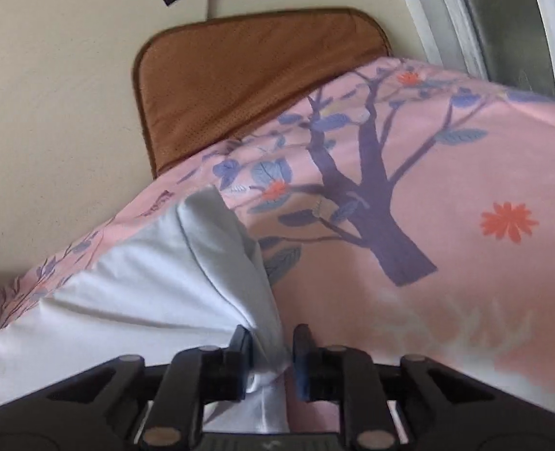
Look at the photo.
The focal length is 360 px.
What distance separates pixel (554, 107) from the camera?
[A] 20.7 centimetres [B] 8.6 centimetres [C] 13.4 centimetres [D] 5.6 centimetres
[A] 20.7 centimetres
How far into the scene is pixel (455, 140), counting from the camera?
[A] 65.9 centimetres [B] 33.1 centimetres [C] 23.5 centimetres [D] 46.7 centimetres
[C] 23.5 centimetres
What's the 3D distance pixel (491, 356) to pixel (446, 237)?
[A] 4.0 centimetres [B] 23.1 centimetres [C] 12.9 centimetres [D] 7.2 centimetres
[D] 7.2 centimetres
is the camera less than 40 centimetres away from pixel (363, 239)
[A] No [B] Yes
[B] Yes
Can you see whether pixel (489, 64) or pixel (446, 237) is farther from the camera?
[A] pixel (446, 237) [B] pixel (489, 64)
[B] pixel (489, 64)
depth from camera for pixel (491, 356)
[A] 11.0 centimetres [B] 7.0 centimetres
[A] 11.0 centimetres
